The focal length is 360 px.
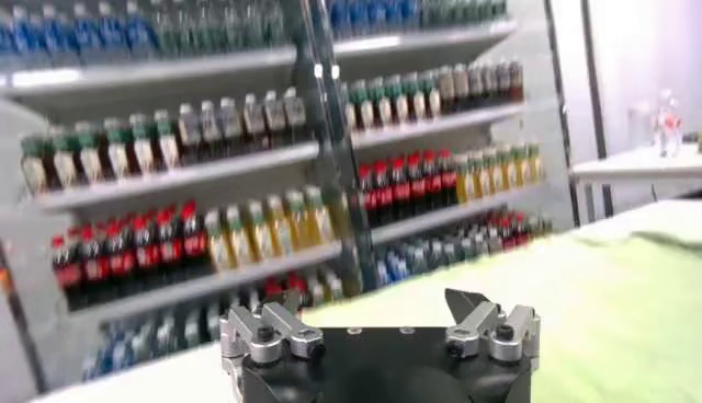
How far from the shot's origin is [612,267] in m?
0.484

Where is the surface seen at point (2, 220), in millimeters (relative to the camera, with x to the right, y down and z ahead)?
(-921, 41, 935)

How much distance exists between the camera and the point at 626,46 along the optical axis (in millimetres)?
2330

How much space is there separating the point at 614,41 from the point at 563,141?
4.453ft

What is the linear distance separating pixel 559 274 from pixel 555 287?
43 millimetres

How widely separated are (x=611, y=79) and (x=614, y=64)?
0.100 meters

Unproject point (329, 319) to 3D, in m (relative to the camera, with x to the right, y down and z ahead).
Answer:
(-0.033, 0.151, 0.477)

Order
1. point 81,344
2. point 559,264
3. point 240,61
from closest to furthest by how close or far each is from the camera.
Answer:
point 559,264 < point 240,61 < point 81,344

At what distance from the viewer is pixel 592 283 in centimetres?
45.4

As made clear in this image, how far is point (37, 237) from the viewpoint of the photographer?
3.295 feet

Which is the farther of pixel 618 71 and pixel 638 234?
pixel 618 71

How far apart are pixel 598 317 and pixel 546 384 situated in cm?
13.1

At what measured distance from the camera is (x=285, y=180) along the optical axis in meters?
1.217

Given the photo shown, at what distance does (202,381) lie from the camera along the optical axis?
1.278ft

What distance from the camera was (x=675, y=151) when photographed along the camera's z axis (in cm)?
114.0

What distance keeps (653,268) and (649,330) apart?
156mm

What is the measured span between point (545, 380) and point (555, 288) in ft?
0.588

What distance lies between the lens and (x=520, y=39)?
1498mm

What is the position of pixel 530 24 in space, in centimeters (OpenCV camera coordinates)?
(74.7, -76.6, 151.4)

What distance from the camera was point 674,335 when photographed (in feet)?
1.110

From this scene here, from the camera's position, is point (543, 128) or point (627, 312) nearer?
point (627, 312)

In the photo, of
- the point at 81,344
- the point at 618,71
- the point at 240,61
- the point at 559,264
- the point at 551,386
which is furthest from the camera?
the point at 618,71

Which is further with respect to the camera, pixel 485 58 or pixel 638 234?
pixel 485 58
